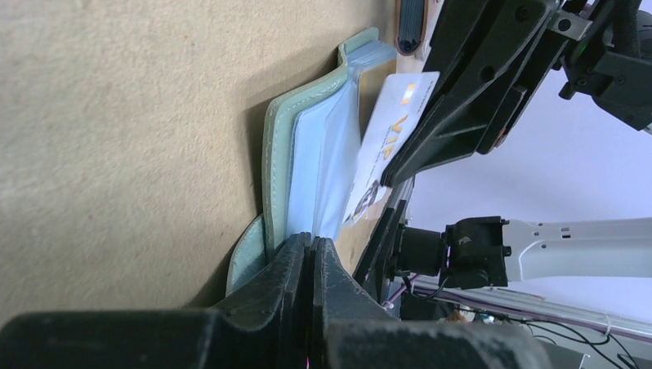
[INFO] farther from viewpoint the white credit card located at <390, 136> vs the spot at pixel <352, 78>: the white credit card located at <390, 136>
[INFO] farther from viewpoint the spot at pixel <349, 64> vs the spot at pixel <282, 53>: the spot at pixel <349, 64>
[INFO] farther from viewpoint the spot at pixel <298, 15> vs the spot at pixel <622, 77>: the spot at pixel <622, 77>
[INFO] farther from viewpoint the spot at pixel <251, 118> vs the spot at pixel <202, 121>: the spot at pixel <251, 118>
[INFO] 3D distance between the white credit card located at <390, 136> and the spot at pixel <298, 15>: 86 mm
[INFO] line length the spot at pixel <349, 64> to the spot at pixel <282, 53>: 53 mm
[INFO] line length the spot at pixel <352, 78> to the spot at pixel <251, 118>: 68 mm
